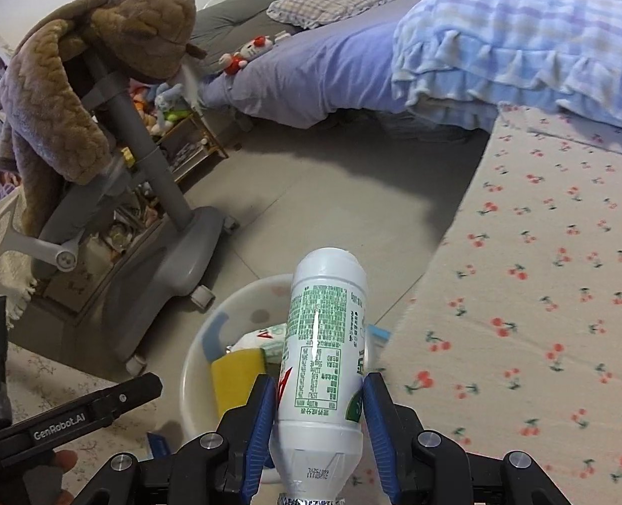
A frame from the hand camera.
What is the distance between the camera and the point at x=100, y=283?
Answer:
1376 mm
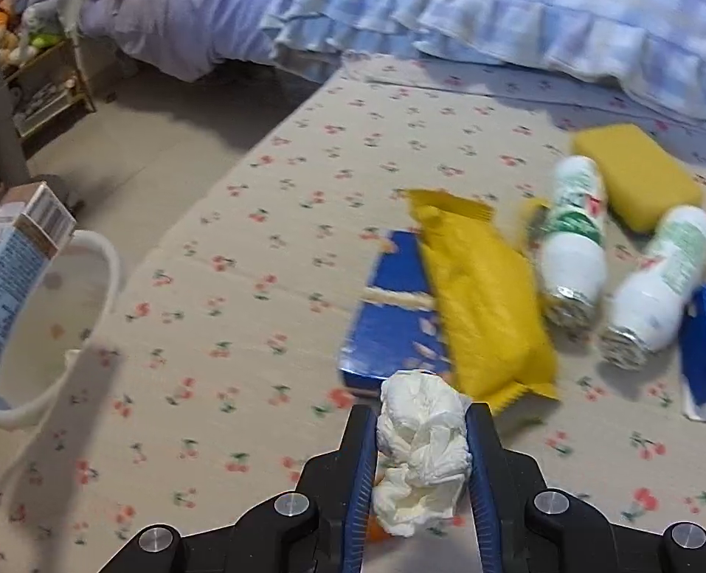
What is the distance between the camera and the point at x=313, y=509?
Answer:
73 mm
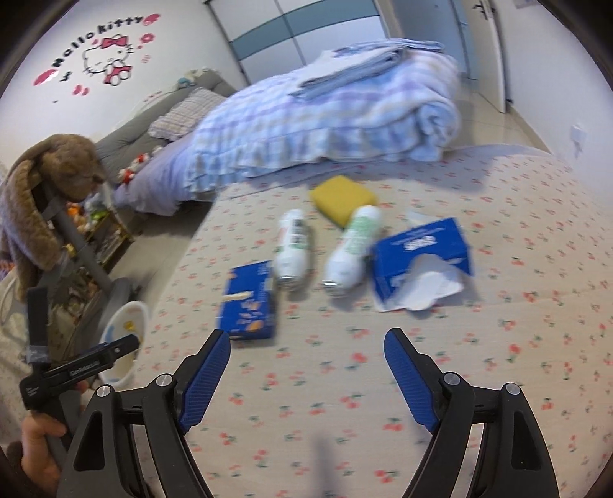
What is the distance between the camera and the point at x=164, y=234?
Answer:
1250 mm
